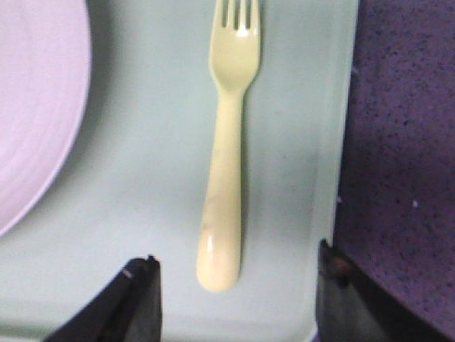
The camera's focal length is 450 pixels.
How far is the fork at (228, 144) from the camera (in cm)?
23.0
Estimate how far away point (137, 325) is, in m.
0.094
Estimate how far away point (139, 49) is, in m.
0.235
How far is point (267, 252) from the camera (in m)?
0.237
